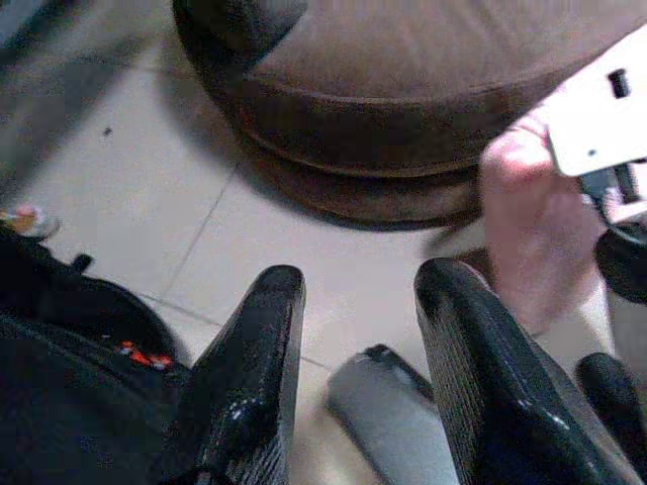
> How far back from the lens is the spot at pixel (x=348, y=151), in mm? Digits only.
552
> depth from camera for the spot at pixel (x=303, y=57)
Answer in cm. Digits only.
48.9
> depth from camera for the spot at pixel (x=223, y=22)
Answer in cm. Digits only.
48.9
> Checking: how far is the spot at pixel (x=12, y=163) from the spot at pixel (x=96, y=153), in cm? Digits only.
21.5
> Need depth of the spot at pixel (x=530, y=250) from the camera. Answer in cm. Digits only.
48.2
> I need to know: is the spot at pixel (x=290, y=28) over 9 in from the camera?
Yes.
